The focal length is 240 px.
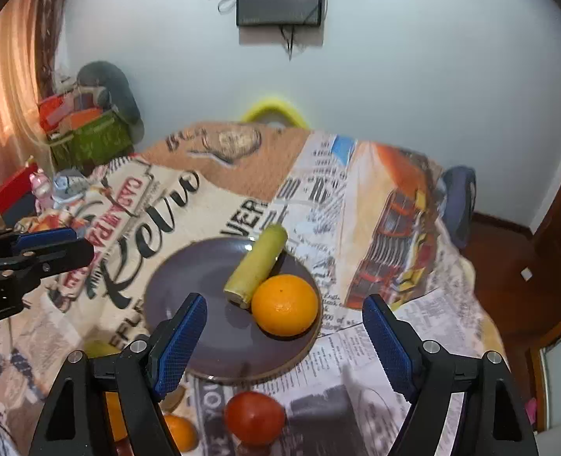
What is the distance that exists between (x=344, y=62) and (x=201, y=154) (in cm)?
92.8

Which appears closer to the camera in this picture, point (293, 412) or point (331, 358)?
point (293, 412)

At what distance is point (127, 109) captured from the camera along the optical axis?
3.753 feet

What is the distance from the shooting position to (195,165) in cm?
43.6

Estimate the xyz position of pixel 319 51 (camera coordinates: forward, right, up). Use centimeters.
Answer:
(92.4, 18.2, 84.7)

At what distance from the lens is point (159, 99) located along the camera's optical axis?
46.79 inches

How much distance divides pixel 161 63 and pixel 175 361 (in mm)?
1535

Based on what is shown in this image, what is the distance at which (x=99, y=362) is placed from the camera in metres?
0.06

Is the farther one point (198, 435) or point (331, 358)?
point (331, 358)

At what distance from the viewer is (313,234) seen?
1.126 feet

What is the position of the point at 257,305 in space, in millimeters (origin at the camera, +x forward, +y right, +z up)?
(223, -22, -74)

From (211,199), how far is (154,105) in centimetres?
126.6

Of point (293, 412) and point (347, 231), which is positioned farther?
point (347, 231)

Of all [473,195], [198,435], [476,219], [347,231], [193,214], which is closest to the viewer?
[198,435]

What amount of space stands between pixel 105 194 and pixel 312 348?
1.399 feet

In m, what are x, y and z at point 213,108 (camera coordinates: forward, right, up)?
(1.206, -0.373, 0.670)

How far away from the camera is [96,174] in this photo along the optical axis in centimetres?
80.6

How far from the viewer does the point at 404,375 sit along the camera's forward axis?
2.44 inches

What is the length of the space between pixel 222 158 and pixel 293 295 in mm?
346

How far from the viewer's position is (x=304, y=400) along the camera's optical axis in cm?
18.0

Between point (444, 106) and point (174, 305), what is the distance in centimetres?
139.1

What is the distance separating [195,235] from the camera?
0.34m

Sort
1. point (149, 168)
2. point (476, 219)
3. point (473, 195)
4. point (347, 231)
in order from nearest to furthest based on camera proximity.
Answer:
point (347, 231) → point (149, 168) → point (473, 195) → point (476, 219)
